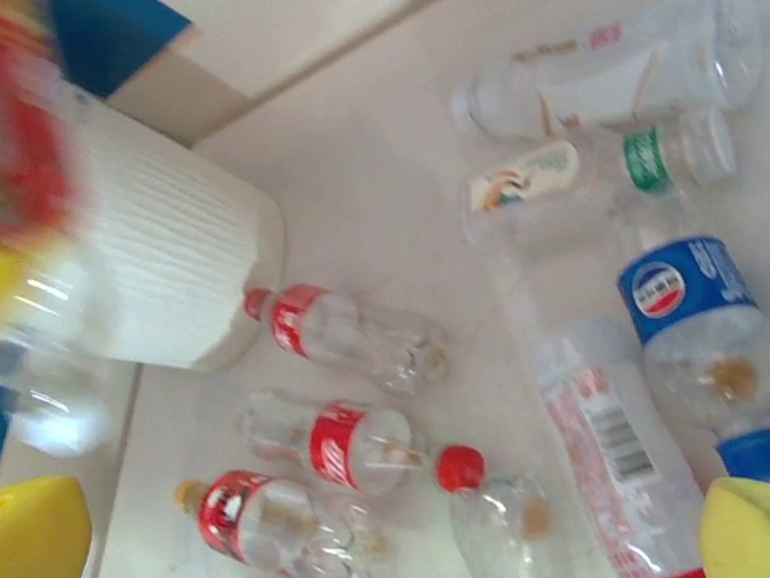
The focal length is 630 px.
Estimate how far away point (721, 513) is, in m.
0.09
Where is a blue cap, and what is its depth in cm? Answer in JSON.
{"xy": [761, 454], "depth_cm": 27.2}
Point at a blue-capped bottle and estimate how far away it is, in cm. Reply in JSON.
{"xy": [711, 346], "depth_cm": 28.8}
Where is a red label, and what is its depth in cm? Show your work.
Position in the image: (336, 422)
Edge pixels: (330, 480), (341, 401)
Size in pixels = √((341 − 330)² + (480 − 401)²) = 80 px
Physical size ≈ 5.6 cm
Distance = focal length × physical size / size in pixels = 630 × 5.6 / 80 = 44.1 cm
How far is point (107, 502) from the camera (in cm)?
80.3
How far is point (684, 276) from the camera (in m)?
0.30
